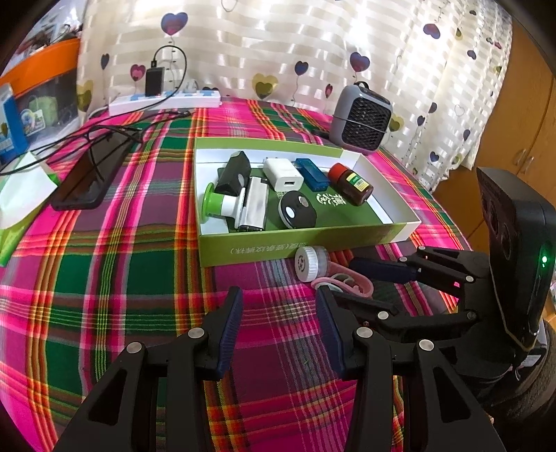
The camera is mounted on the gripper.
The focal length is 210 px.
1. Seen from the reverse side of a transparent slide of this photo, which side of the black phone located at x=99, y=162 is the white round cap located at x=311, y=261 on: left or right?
Left
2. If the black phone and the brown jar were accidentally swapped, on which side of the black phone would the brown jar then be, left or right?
Left
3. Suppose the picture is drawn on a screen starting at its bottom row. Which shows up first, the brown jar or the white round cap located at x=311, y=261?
The white round cap
